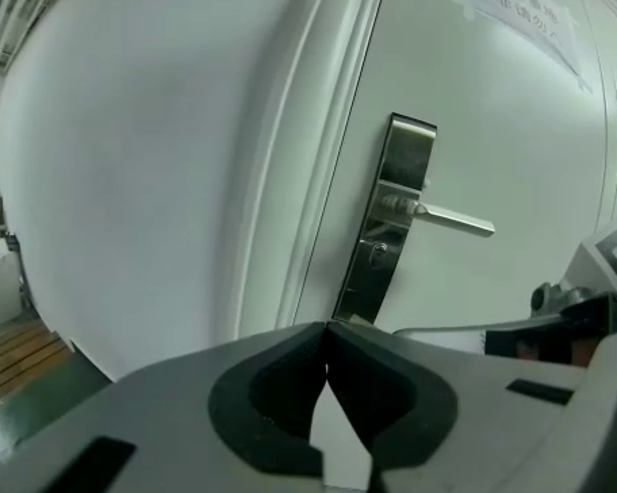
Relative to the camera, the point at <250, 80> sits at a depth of 0.251 m.
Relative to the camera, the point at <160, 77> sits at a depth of 0.275 m.
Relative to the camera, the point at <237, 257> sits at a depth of 0.305 m.
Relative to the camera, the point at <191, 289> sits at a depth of 0.357 m.
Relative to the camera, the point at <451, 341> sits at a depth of 0.094 m.
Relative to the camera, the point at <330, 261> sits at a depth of 0.301 m.
